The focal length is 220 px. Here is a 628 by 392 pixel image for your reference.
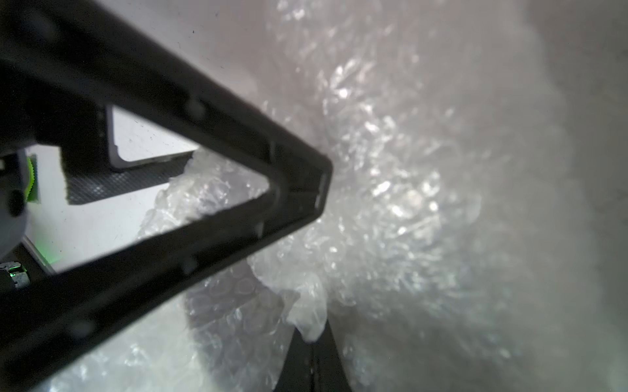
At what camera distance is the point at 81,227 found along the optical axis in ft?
0.74

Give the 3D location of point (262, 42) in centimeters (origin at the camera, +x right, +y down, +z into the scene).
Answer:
(-3.2, -9.1, 14.2)

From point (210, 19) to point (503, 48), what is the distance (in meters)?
0.18

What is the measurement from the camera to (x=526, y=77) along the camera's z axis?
9.8 centimetres

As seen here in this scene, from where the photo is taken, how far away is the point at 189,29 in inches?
6.39

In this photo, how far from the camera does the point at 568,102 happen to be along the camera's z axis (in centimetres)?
9.4

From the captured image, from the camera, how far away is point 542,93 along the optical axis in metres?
0.10

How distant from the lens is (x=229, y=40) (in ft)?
0.49

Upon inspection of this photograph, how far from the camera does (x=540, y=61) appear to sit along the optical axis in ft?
0.32

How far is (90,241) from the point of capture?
222 millimetres

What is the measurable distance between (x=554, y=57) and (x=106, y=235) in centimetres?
33.8

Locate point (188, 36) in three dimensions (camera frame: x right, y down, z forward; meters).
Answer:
(-0.091, -0.109, 0.163)

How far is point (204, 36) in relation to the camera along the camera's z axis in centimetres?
15.8

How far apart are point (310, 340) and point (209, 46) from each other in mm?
182

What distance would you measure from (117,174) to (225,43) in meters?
0.11

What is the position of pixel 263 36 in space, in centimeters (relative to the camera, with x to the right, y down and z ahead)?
(-3.1, -9.5, 14.2)
